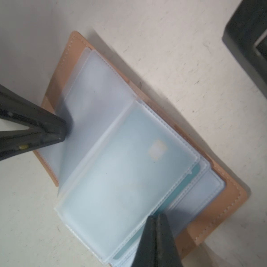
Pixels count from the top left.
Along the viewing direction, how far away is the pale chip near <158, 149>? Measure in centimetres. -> 9.3 centimetres
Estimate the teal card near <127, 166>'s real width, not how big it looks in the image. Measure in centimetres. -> 5.2 centimetres
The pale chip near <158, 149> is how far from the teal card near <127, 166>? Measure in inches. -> 0.9 inches
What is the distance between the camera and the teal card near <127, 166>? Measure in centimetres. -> 9.9 centimetres
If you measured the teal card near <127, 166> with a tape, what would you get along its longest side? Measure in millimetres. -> 99 millimetres
